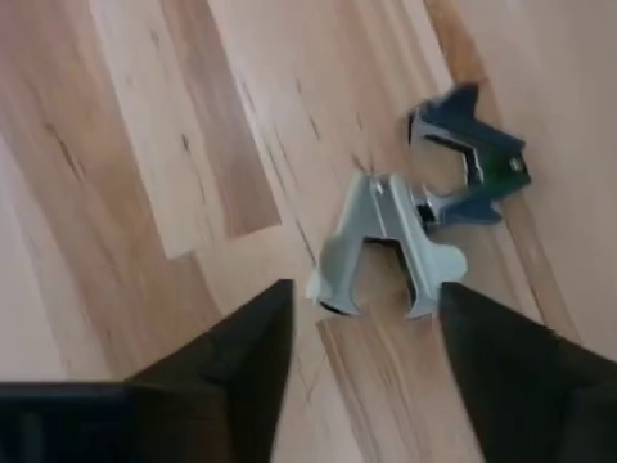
What distance separates the point at 458,81 from the camera (centimeters)? Just the number.
18.0
how far between the point at 474,145 and the point at 117,378
I need it in centimeters. Just the number.
15.7
Depth reading at the point at 117,378 (centimeters)? Just the number.
15.2
